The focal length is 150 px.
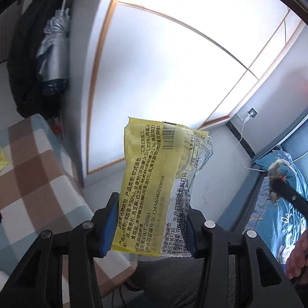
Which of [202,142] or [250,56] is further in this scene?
[250,56]

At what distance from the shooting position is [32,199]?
16.6 centimetres

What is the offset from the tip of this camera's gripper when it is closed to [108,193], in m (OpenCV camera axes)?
(-0.204, 0.139, 0.509)

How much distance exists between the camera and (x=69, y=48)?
23.1 cm

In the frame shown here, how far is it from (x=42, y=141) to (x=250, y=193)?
999 mm

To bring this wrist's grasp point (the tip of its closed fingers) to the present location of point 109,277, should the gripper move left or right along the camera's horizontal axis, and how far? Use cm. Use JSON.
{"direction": "left", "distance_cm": 5.9}

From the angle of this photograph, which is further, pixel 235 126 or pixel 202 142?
pixel 235 126

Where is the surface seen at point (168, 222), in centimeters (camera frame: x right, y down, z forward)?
(1.1, 4.6, 9.0)

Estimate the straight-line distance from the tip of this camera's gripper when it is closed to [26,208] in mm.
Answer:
204

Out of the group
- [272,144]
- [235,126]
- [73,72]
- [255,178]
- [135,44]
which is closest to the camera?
[135,44]

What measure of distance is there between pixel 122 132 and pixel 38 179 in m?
0.29

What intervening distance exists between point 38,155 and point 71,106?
168 millimetres

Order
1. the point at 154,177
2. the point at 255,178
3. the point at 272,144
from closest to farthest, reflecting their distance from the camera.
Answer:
the point at 154,177 < the point at 255,178 < the point at 272,144

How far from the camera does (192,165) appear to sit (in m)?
0.11

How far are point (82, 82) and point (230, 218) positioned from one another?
848 mm

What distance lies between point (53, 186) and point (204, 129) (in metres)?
1.08

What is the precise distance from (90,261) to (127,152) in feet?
0.27

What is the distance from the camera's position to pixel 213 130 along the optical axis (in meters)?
1.32

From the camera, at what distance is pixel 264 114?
113.8cm

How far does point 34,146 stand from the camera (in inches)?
8.29

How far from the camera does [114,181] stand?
2.234 ft

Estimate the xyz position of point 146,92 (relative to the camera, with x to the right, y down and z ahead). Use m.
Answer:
(-0.018, -0.158, 0.351)

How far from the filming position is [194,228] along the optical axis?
0.07 meters

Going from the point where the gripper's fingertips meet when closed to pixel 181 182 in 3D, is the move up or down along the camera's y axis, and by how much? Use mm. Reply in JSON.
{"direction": "up", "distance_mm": 22}

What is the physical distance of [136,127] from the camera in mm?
123

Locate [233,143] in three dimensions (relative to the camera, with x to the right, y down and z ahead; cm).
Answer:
(81.6, -11.7, 134.6)

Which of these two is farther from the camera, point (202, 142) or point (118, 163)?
point (118, 163)
